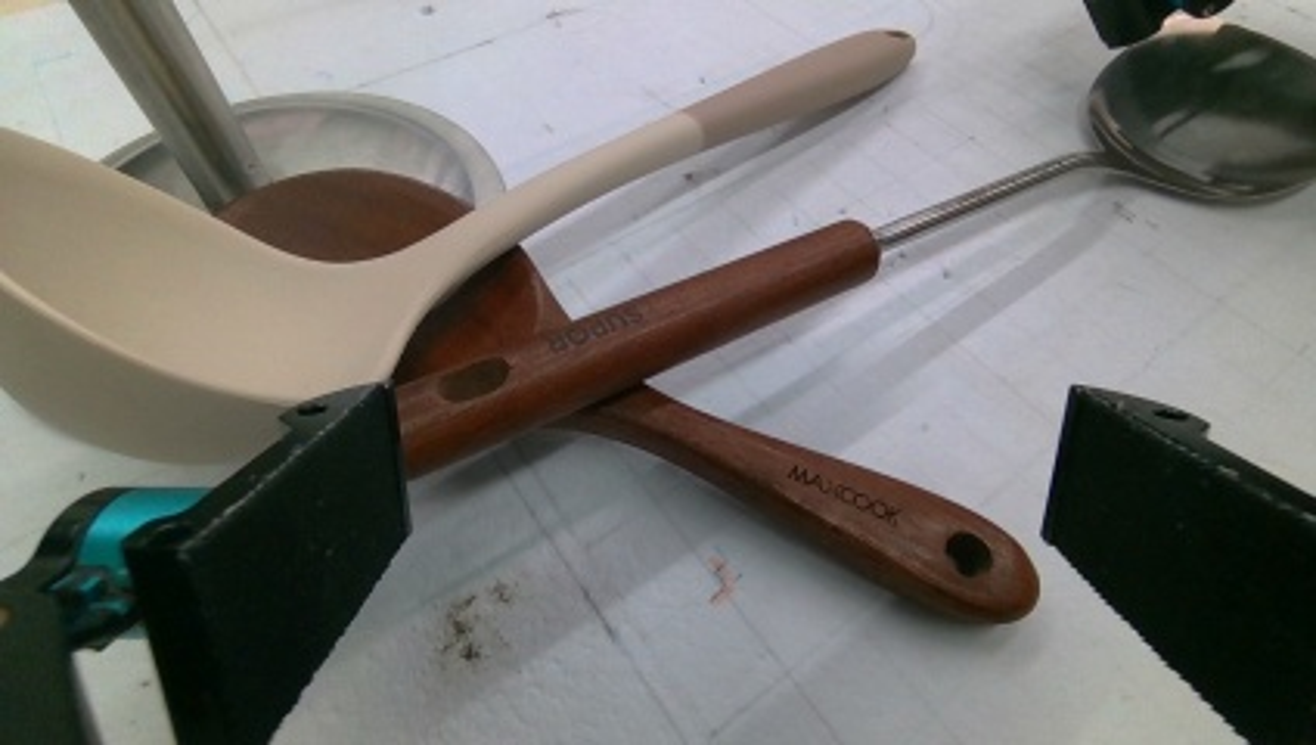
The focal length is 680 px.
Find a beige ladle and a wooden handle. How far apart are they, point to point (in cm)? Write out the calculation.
Beige ladle: at (181, 330), depth: about 13.8 cm
Wooden handle: at (473, 405), depth: about 14.2 cm
Difference in the image plane: about 6.2 cm
Depth difference = 14.2 - 13.8 = 0.4 cm
Distance = sqrt(difference in the image plane^2 + depth difference^2) = sqrt(6.2^2 + 0.4^2) = 6.2 cm
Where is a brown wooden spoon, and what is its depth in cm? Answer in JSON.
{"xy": [336, 215], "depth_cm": 17.8}
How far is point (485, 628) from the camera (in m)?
0.146
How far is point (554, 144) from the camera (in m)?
0.239
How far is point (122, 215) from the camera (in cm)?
13.9
